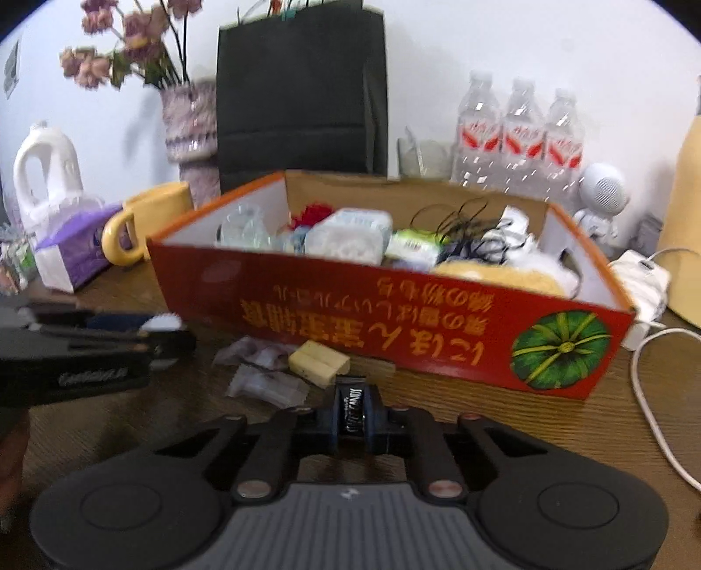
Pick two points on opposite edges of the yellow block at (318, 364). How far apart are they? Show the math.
True span ≈ 2.4 cm
Endpoints: (311, 382), (326, 346)
Span in pixels = √((326 − 311)² + (382 − 346)²) = 39 px
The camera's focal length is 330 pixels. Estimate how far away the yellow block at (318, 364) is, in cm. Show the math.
Distance = focal length × true span ÷ span in pixels = 330 × 2.4 ÷ 39 = 20.3 cm
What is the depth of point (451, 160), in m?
0.42
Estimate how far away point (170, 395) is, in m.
0.18
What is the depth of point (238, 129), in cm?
42.0
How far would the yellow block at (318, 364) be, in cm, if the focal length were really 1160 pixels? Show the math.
Distance = focal length × true span ÷ span in pixels = 1160 × 2.4 ÷ 39 = 71.4 cm
